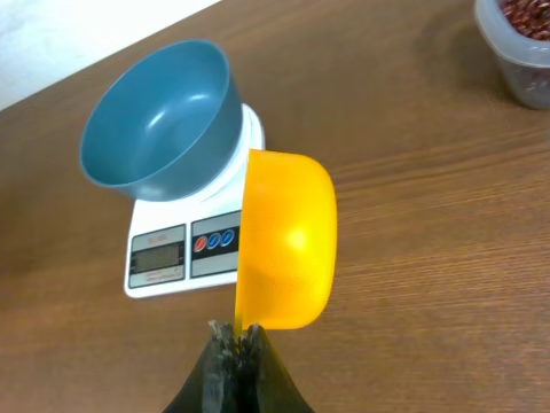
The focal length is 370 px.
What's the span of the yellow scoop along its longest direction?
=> around 5.2 centimetres
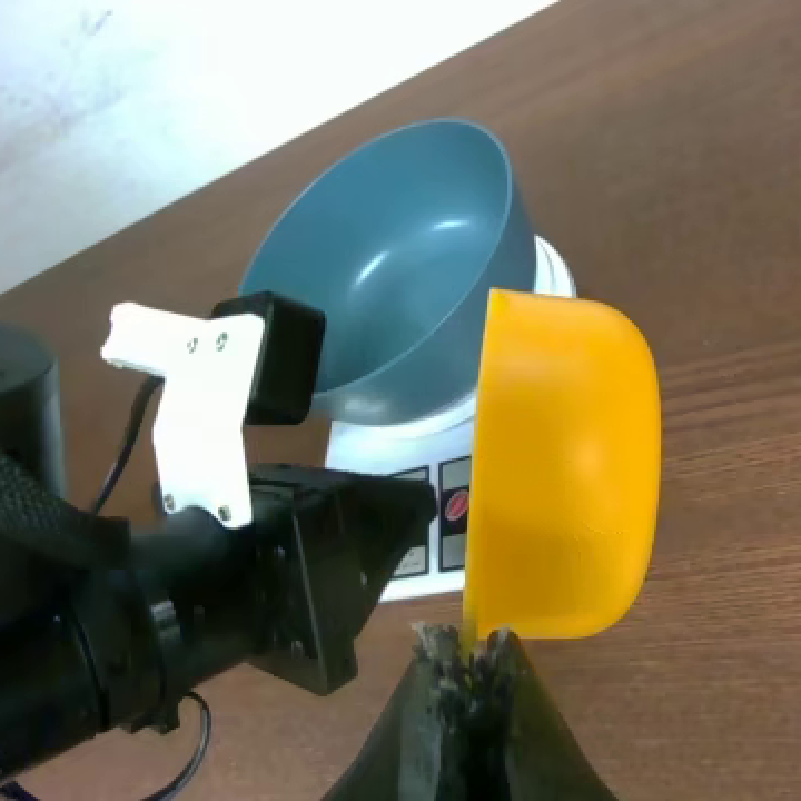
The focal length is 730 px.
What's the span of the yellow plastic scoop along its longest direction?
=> around 5.1 centimetres
